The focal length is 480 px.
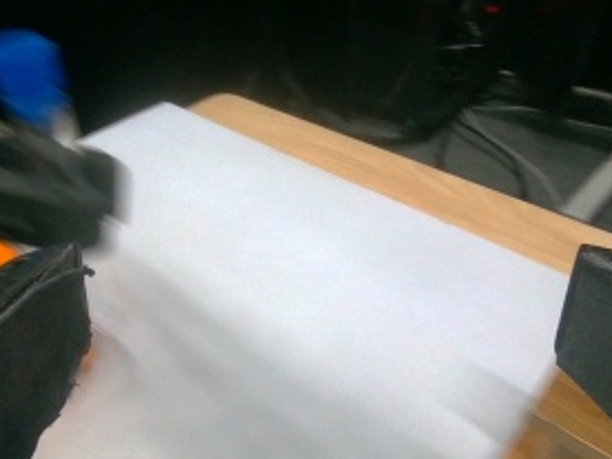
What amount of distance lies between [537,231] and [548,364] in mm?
162

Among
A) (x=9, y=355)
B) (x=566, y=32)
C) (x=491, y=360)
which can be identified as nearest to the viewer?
(x=9, y=355)

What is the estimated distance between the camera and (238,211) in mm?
438

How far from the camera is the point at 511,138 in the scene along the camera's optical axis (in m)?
1.788

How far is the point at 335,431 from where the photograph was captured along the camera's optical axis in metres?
0.275

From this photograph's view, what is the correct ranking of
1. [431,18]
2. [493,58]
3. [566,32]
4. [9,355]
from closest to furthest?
[9,355] → [431,18] → [566,32] → [493,58]

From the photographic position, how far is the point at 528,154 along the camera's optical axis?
5.602 feet

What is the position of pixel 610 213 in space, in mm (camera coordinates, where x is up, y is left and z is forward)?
(44, -864, 1428)

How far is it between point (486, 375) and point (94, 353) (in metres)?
0.255

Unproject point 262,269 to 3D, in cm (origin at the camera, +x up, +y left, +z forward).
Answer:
(-3.2, 3.5, 37.9)

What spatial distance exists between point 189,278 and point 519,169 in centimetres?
151.3

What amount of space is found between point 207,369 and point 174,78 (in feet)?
4.099

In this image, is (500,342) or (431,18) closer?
(500,342)

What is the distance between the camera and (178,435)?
0.273m

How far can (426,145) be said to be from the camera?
1.779 meters

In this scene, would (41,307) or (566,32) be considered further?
(566,32)

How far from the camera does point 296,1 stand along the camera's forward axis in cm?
152.2

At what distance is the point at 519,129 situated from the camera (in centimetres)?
184.0

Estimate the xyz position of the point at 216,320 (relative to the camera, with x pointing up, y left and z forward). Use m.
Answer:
(-0.065, 0.064, 0.339)

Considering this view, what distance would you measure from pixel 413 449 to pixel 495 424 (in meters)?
0.050

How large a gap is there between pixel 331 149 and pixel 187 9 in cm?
102.5

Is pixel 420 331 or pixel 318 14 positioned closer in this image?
pixel 420 331

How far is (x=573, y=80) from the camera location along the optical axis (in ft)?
4.902
